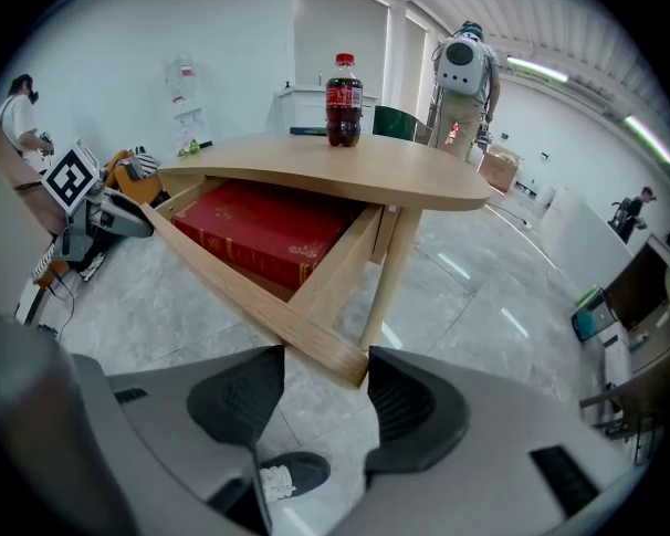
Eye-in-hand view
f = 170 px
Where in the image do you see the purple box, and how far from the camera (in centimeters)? There isn't a purple box in this view.
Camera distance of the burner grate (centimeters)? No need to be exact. This image doesn't seem to have a burner grate in it.
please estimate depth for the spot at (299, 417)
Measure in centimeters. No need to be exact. 33cm
